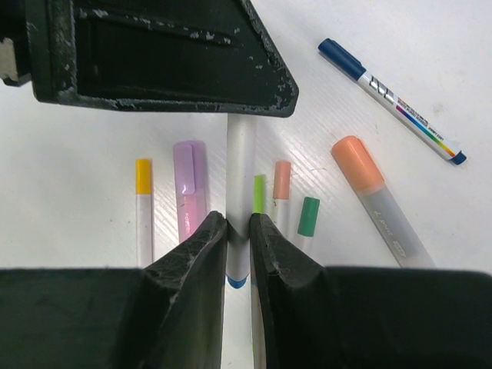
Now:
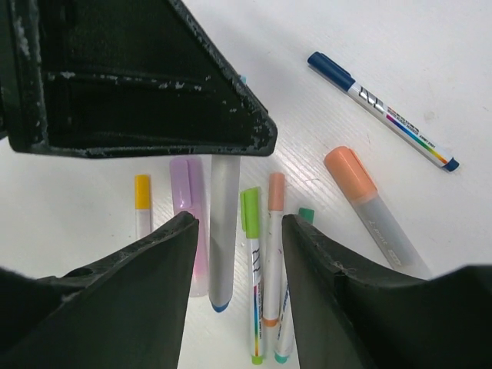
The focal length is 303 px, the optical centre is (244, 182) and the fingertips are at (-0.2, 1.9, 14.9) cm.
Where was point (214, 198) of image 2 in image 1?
[230, 174]
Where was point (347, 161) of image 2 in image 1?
[355, 151]
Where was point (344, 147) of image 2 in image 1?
[352, 137]
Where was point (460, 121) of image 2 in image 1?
[468, 115]
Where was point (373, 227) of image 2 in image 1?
[378, 218]
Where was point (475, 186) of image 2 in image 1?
[480, 180]
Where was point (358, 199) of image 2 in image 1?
[365, 189]
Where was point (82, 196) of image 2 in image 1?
[80, 179]
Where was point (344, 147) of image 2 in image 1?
[353, 136]
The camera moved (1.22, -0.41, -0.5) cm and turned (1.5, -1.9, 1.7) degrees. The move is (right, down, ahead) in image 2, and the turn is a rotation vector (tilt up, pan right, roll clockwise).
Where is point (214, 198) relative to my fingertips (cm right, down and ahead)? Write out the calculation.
In image 1: (230, 174)
Lens distortion: small
Without the rotation = (230, 174) rotated by (-1.5, 1.9, -1.7) degrees = (240, 182)
Disparity in x = 240 - 214 = 26 px
Pixels from centre = 240 - 244 = -4 px
Depth = (focal length · move right - pixels from centre · move ahead) / disparity = (303 · 1.22 - (-4) · (-0.5)) / 26 = (369.66 - 2) / 26 = 367.66 / 26 = 14.1 cm
Right of the camera = (x - centre x) · depth / focal length = (214 - 244) · 14.1 / 303 = -1.4 cm
Down from the camera = (y - centre y) · depth / focal length = (198 - 182) · 14.1 / 303 = 0.7 cm
Offset = (right, down, depth) - fingertips = (-1.4, 0.7, 14.1) - (-0.2, 1.9, 14.9) = (-1.2, -1.2, -0.8) cm
Is that point where the fingertips would close? maybe
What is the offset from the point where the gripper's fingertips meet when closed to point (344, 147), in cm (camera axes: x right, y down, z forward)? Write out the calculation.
In image 1: (352, 137)
Lens distortion: small
Without the rotation = (352, 137) rotated by (-1.5, 1.9, -1.7) degrees = (362, 141)
Disparity in x = 362 - 344 = 18 px
Pixels from centre = 362 - 244 = 118 px
Depth = (focal length · move right - pixels from centre · move ahead) / disparity = (303 · 1.22 - 118 · (-0.5)) / 18 = (369.66 - (-59)) / 18 = 428.66 / 18 = 23.8 cm
Right of the camera = (x - centre x) · depth / focal length = (344 - 244) · 23.8 / 303 = 7.9 cm
Down from the camera = (y - centre y) · depth / focal length = (147 - 182) · 23.8 / 303 = -2.7 cm
Offset = (right, down, depth) - fingertips = (7.9, -2.7, 23.8) - (-0.2, 1.9, 14.9) = (8.1, -4.6, 8.9) cm
Is that point where the fingertips would close? no
